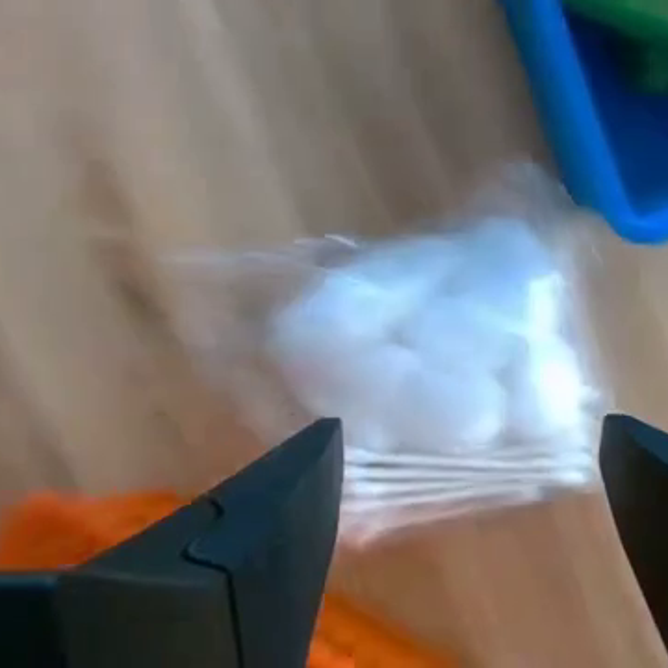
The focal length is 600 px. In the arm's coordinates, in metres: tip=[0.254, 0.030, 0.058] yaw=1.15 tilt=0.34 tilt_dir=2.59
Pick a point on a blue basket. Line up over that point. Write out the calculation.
Blue basket: at (667, 166)
Where the gripper would land: (461, 405)
Gap right in the picture ≈ 0.060 m
Gap up in the picture ≈ 0.065 m
Picture right, in the arm's axes = (cos(yaw), sin(yaw)) = (cos(1.15), sin(1.15)) = (0.408, 0.913)
Picture up, in the arm's axes = (-sin(yaw), cos(yaw)) = (-0.913, 0.408)
Move = gap right × picture right + gap up × picture up = 0.060 × (0.408, 0.913) + 0.065 × (-0.913, 0.408) = (-0.035, 0.081) m
Goal = tip + move = (0.254, 0.030) + (-0.035, 0.081) = (0.219, 0.111) m
Length of the move = √((-0.035)² + 0.081²) = 0.088 m
Lined up before the move (within 0.02 m)? 0.088 ≥ 0.02, so no
